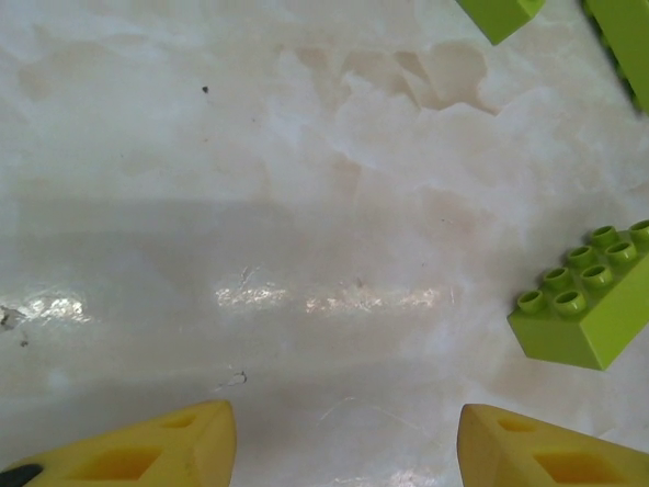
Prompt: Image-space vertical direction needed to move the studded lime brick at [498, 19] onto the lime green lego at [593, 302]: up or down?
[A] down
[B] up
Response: A

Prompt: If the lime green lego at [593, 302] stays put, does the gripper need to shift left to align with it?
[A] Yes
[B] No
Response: B

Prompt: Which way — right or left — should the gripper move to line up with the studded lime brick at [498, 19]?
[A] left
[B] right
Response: B

